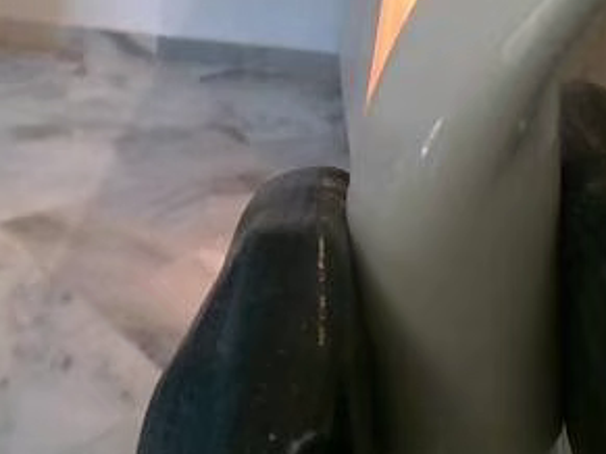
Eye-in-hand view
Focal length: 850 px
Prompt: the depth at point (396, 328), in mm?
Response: 73 mm

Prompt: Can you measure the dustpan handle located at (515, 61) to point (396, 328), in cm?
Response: 2.5 cm

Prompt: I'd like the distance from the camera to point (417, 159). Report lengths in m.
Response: 0.068 m

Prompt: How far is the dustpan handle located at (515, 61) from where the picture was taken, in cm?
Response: 6.4 cm

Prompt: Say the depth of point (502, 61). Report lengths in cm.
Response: 6.5 cm

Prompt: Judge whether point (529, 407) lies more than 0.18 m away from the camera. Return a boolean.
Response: false

